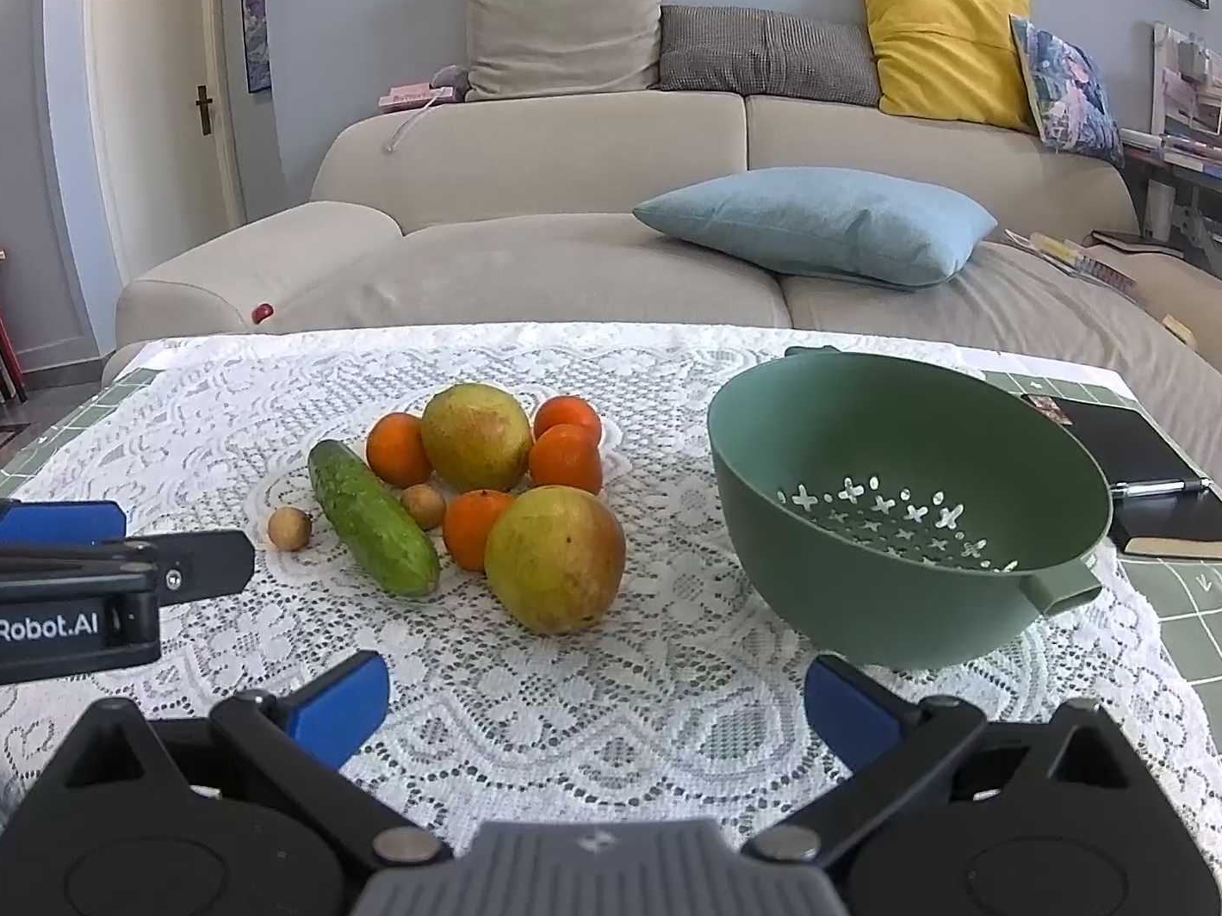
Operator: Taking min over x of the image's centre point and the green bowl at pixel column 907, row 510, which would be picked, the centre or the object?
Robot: the centre
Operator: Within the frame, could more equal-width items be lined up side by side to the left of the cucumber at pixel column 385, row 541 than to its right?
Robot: no
